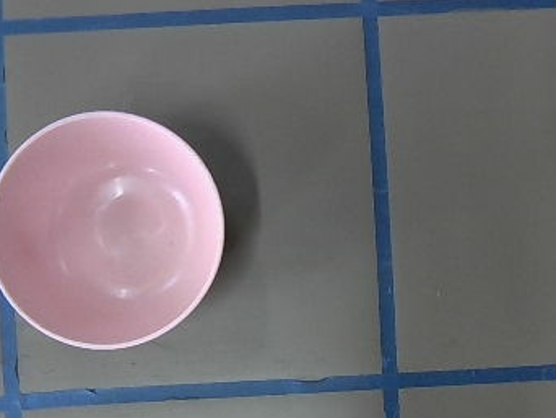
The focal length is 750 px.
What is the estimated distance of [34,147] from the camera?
45.0 cm

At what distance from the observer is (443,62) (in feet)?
1.578

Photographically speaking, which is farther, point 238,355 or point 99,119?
point 238,355

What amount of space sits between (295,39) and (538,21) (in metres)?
0.157

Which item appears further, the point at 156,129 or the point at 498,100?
the point at 498,100

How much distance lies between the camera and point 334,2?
492 millimetres

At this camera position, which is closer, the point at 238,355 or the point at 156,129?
the point at 156,129

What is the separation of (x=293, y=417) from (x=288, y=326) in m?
0.058

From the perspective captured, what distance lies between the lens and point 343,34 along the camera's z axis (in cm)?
49.0

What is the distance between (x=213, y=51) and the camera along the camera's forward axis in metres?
0.498

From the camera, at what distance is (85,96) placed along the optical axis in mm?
504

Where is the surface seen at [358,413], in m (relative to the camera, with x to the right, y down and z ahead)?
(0.051, 0.130, 0.467)

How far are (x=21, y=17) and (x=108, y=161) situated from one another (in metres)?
0.116

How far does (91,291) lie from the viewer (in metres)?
0.479

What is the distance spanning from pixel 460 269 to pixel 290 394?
0.135 metres

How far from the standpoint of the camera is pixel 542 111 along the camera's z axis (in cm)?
47.1

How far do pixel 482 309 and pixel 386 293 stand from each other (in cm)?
6.2

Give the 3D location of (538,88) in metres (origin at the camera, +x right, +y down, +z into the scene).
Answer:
(0.166, -0.077, 0.473)

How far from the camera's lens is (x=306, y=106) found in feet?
1.601

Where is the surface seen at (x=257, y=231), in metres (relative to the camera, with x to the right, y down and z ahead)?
(-0.013, 0.015, 0.484)

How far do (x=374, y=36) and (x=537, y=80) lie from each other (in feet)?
0.353
